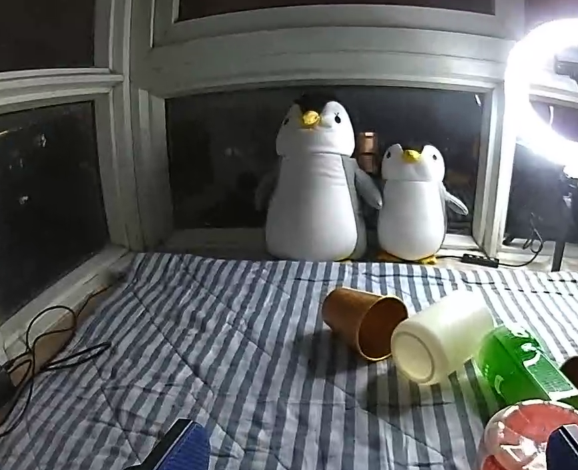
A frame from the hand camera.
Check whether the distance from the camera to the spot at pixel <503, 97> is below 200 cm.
yes
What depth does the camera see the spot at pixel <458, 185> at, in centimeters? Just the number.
76.1
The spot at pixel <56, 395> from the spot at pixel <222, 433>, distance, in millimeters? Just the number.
226
